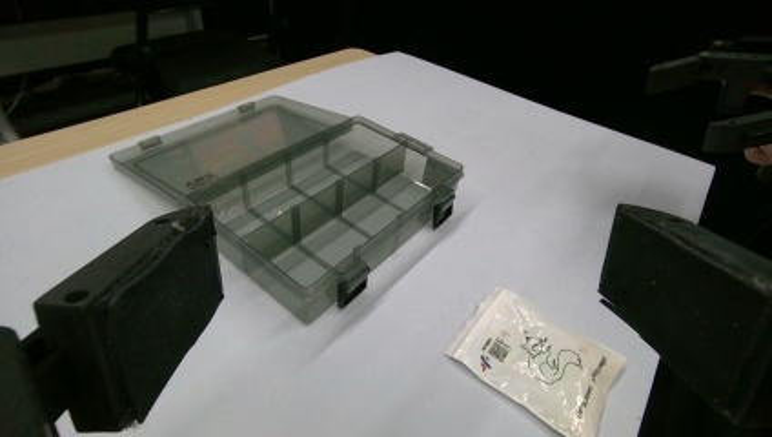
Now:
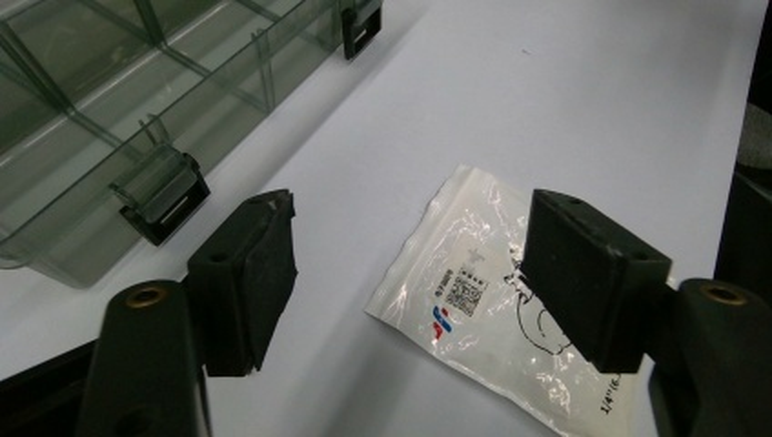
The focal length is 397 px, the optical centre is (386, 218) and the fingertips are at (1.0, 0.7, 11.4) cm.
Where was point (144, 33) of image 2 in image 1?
[334, 210]
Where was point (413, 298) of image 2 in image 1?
[470, 350]
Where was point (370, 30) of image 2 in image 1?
[446, 214]
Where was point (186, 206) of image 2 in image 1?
[357, 291]
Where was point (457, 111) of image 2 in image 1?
[495, 259]
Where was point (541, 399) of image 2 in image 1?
[544, 407]
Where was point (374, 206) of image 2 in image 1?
[448, 303]
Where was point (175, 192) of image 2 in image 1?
[359, 281]
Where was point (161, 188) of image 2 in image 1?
[356, 277]
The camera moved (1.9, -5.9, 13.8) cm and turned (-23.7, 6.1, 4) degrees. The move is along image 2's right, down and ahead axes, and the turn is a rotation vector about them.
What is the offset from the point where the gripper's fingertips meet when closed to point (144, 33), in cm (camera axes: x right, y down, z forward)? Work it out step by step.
Match in image 1: (334, 210)
Lens distortion: small
Corrected for the turn = (334, 210) rotated by (23.7, -6.1, -4) degrees = (275, 38)
Disparity in x = 275 − 144 = 131 px
Pixels from centre = 275 − 386 = -111 px
Depth = (focal length × move right − pixels from centre × move ahead) ÷ disparity = (397 × 1.9 − (-111) × 13.8) ÷ 131 = (754.3 − (-1531.8)) ÷ 131 = 2286.1 ÷ 131 = 17.5 cm
Right of the camera = (x − centre x) × depth ÷ focal length = (144 − 386) × 17.5 ÷ 397 = -10.7 cm
Down from the camera = (y − centre y) × depth ÷ focal length = (33 − 218) × 17.5 ÷ 397 = -8.2 cm
From the fingertips = (right, down, depth) − fingertips = (-10.7, -8.2, 17.5) − (1.0, 0.7, 11.4) = (-11.7, -8.9, 6.1) cm
Between the fingers? no
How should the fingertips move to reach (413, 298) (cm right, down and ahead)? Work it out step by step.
Match in image 1: (470, 350)
Lens distortion: small
Corrected for the turn = (470, 350) rotated by (23.7, -6.1, -4) degrees = (426, 176)
Disparity in y = 176 − 298 = -122 px
Pixels from centre = 176 − 218 = -42 px
Depth = (focal length × move down − pixels from centre × move ahead) ÷ disparity = (397 × (-5.9) − (-42) × 13.8) ÷ (-122) = (-2342.3 − (-579.6)) ÷ (-122) = -1762.7 ÷ (-122) = 14.4 cm
Right of the camera = (x − centre x) × depth ÷ focal length = (413 − 386) × 14.4 ÷ 397 = 1.0 cm
Down from the camera = (y − centre y) × depth ÷ focal length = (298 − 218) × 14.4 ÷ 397 = 2.9 cm
From the fingertips = (right, down, depth) − fingertips = (1.0, 2.9, 14.4) − (1.0, 0.7, 11.4) = (0.0, 2.2, 3.0) cm
Between the fingers? no
